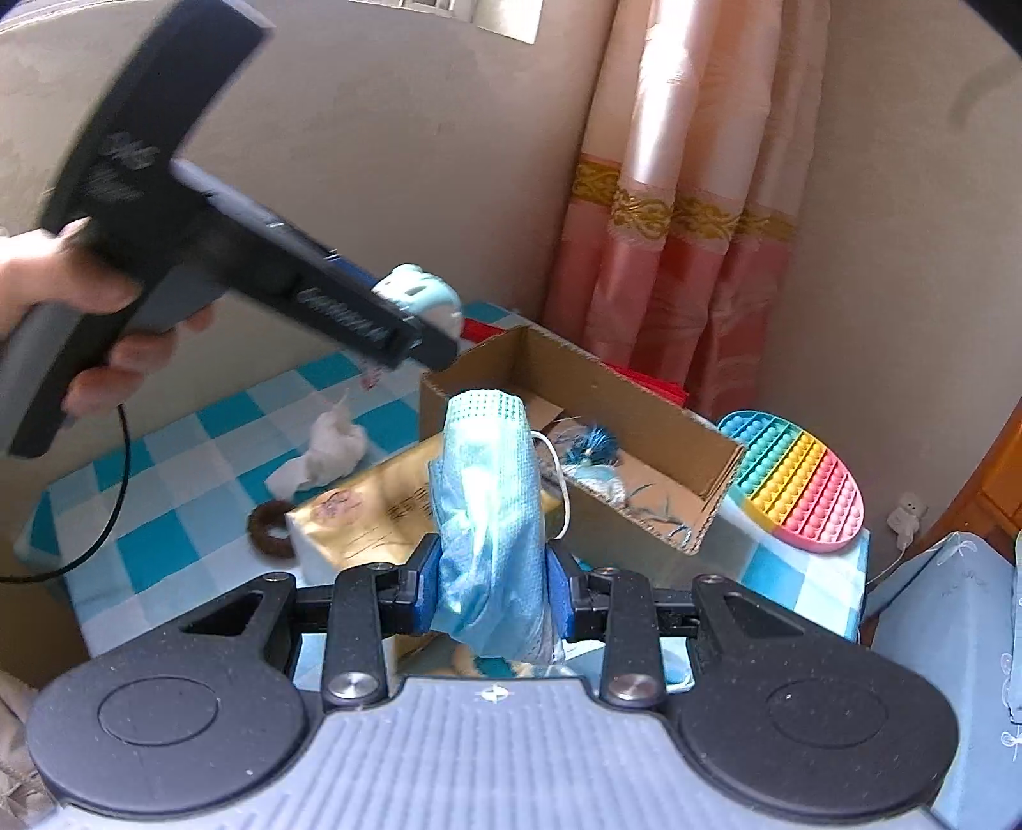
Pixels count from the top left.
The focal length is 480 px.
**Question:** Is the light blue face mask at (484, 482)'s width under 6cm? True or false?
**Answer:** True.

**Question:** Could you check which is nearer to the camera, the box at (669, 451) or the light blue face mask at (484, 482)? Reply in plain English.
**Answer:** The nearer one is the light blue face mask.

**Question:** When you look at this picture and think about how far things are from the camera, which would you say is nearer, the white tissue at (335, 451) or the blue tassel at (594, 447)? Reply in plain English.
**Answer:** That would be the white tissue.

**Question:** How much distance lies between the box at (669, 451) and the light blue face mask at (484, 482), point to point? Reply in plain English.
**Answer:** It's about 29cm.

